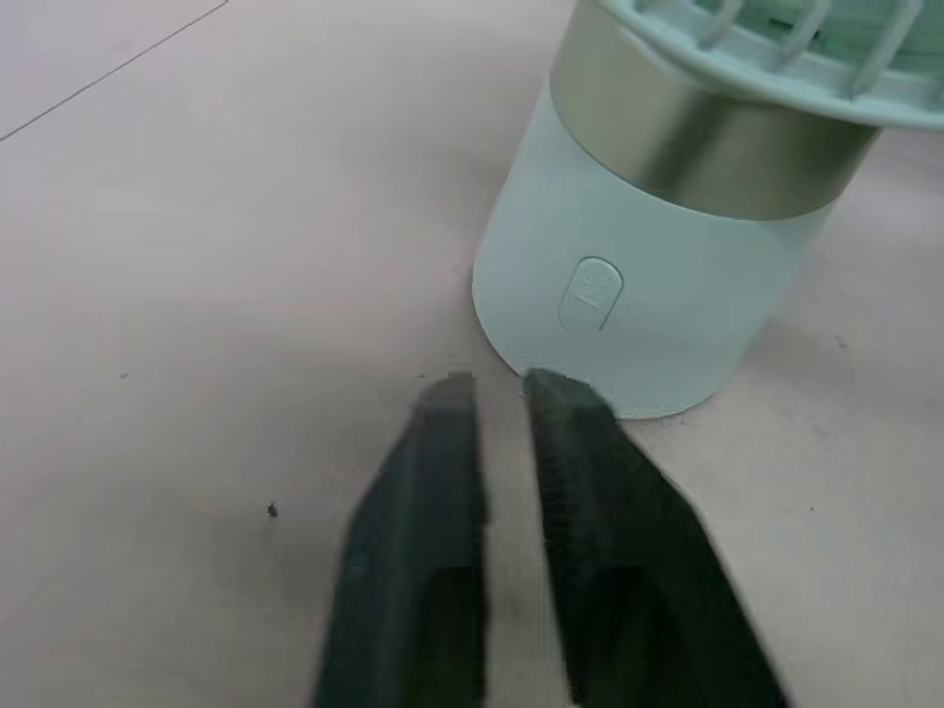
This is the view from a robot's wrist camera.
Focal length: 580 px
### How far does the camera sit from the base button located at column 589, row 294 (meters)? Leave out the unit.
0.120

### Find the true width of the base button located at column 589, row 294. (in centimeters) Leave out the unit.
1.0

